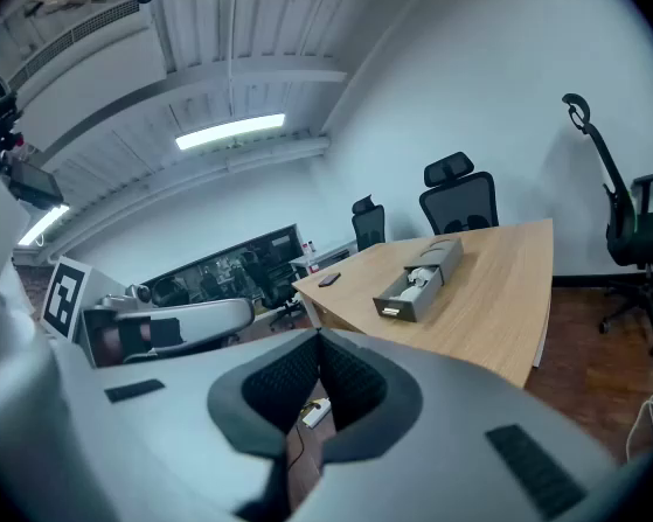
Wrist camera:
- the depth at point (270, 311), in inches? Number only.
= 113.6
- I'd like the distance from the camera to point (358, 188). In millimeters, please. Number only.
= 2528
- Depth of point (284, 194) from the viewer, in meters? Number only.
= 3.111
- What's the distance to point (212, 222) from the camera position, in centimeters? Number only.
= 275.3
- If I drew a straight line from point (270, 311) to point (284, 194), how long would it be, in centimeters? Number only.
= 212.8
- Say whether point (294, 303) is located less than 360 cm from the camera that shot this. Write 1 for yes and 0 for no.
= 1
